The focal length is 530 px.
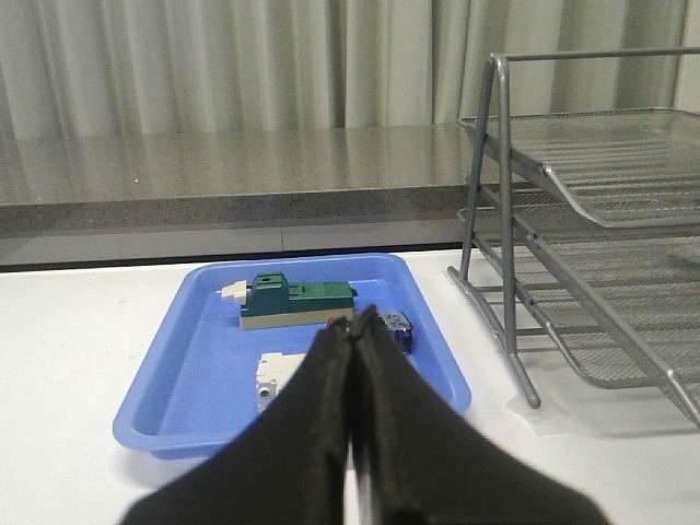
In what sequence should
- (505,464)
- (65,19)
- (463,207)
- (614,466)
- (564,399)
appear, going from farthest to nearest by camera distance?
(65,19), (463,207), (564,399), (614,466), (505,464)

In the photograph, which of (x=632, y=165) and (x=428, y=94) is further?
(x=428, y=94)

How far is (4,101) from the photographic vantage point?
3.946 feet

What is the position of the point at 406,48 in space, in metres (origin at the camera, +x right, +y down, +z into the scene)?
(0.126, -0.431, 1.223)

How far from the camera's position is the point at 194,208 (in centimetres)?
72.4

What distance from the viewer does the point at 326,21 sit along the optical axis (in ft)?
3.922

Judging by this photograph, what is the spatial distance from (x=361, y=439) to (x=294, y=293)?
1.563ft

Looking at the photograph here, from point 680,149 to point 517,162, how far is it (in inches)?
10.77

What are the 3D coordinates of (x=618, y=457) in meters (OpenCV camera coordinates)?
(0.188, 0.154, 0.379)

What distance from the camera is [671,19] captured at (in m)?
1.227

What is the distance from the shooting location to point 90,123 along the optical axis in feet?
4.096

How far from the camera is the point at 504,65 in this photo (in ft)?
1.501

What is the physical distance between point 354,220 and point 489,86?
11.93 inches

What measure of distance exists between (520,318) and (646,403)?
147 millimetres

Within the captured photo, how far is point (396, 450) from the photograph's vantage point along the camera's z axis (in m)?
0.069

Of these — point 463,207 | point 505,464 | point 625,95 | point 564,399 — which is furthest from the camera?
point 625,95

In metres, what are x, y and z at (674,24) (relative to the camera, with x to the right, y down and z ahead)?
(0.735, -0.486, 1.228)

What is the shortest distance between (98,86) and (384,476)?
136.4 cm

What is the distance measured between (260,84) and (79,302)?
0.748 m

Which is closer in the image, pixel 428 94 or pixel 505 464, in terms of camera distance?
pixel 505 464

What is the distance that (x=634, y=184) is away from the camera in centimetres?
46.9

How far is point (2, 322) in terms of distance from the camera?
1.996 feet

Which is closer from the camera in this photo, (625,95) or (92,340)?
(92,340)
